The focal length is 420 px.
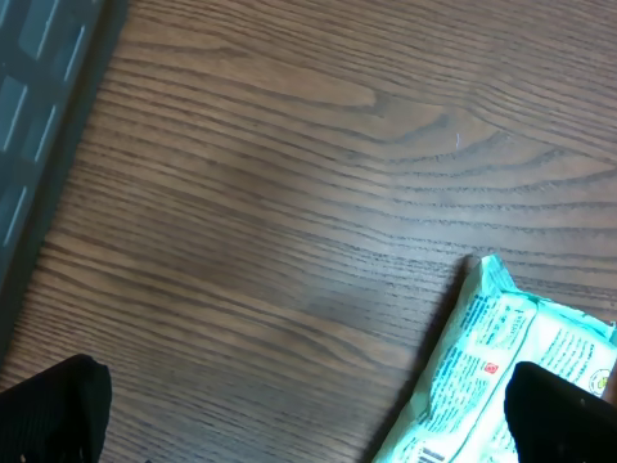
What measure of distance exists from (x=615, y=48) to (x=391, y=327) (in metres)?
0.190

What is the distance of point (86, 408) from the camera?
0.090 metres

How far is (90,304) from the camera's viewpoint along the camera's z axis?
214mm

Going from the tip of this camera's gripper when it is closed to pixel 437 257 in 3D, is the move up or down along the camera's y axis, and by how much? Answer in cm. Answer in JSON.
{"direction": "up", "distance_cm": 2.1}

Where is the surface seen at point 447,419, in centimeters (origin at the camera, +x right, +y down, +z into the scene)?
(6.3, 8.6, 18.9)

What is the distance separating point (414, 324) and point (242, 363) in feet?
0.295

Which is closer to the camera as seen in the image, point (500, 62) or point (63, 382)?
point (63, 382)

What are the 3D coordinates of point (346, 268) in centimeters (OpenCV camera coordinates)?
(1.9, 1.9, 21.5)

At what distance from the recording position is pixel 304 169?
218 millimetres

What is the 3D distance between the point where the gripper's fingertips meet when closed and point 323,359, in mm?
121

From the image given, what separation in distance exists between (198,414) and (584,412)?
7.25 inches

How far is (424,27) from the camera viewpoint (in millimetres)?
223

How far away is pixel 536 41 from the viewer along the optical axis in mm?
222

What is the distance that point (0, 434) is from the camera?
6.5cm

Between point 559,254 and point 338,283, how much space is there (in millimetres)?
115

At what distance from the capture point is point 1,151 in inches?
5.94

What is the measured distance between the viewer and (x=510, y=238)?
0.706ft

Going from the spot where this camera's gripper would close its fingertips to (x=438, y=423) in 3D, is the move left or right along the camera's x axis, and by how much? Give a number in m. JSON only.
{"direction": "right", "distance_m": 0.061}

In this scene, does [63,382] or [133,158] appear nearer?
[63,382]

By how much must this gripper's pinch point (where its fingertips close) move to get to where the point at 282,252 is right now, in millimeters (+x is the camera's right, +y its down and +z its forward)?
(-12, -23, 120)

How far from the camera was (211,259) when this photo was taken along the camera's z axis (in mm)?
215

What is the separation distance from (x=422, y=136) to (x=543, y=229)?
7.8 cm

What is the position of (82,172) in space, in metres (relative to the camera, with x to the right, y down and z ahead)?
(-0.119, -0.031, 0.219)

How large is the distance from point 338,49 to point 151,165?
0.384 ft

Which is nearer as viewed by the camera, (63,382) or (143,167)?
(63,382)
